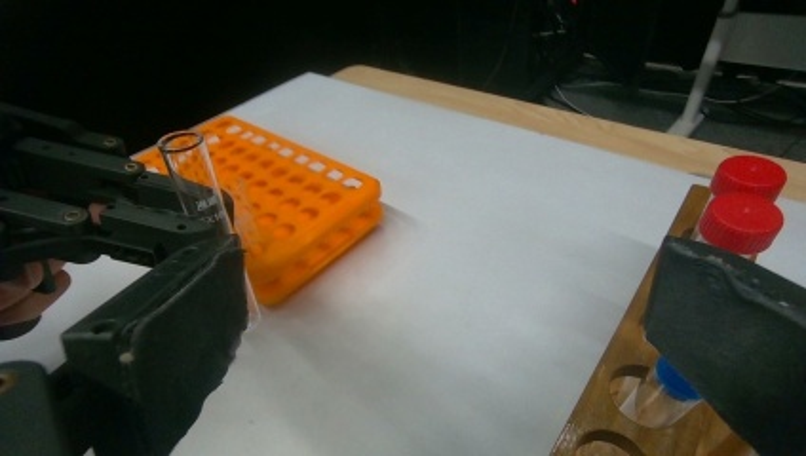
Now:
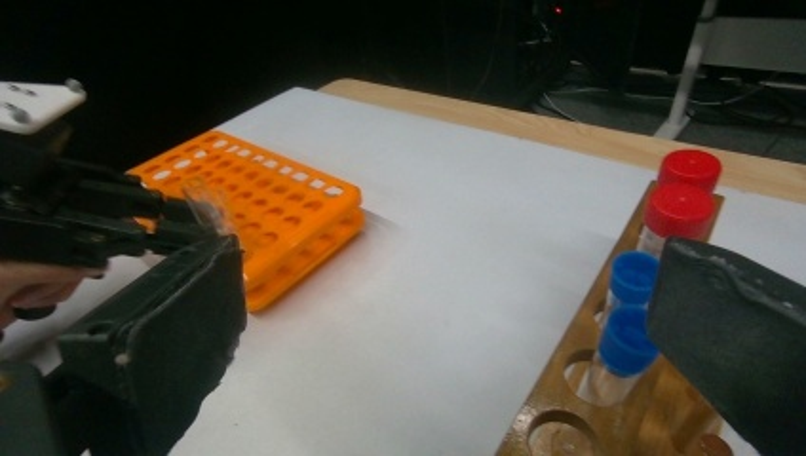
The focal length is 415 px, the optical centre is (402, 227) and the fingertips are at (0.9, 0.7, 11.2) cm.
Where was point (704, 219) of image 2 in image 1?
[770, 233]
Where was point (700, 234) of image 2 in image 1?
[763, 248]
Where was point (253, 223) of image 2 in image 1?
[269, 213]
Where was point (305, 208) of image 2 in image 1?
[322, 199]
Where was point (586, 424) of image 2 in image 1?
[636, 446]
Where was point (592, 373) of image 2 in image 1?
[641, 392]
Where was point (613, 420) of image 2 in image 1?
[663, 443]
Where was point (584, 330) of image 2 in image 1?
[628, 344]
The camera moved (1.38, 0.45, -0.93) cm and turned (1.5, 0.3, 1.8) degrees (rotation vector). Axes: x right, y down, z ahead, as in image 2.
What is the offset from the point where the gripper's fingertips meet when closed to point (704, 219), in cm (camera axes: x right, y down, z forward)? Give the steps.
Same point in image 1: (770, 233)
Lens distortion: small
Corrected for the turn = (770, 233) rotated by (-1.5, -0.3, -1.8) degrees = (766, 232)
Shift in x = 766 - 704 = 62 px
Pixels from centre = 766 - 402 = 364 px
Depth = (focal length · move right - pixels from centre · move ahead) / shift = (415 · 1.38 - 364 · (-0.93)) / 62 = (572.7 - (-338.52)) / 62 = 911.22 / 62 = 14.7 cm
Right of the camera = (x - centre x) · depth / focal length = (704 - 402) · 14.7 / 415 = 10.7 cm
Down from the camera = (y - centre y) · depth / focal length = (219 - 227) · 14.7 / 415 = -0.3 cm
Offset = (right, down, depth) - fingertips = (10.7, -0.3, 14.7) - (0.9, 0.7, 11.2) = (9.8, -1.0, 3.5) cm
Would closing now pinch that exact spot? no
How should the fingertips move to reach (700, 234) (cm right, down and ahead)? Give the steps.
Same point in image 1: (763, 248)
Lens distortion: small
Corrected for the turn = (763, 248) rotated by (-1.5, -0.3, -1.8) degrees = (760, 247)
Shift in x = 760 - 700 = 60 px
Pixels from centre = 760 - 402 = 358 px
Depth = (focal length · move right - pixels from centre · move ahead) / shift = (415 · 1.38 - 358 · (-0.93)) / 60 = (572.7 - (-332.94)) / 60 = 905.64 / 60 = 15.1 cm
Right of the camera ≈ 11.0 cm
Down from the camera ≈ 0.3 cm
Offset = (right, down, depth) - fingertips = (11.0, 0.3, 15.1) - (0.9, 0.7, 11.2) = (10.1, -0.4, 3.9) cm
Would closing now pinch that exact spot? no
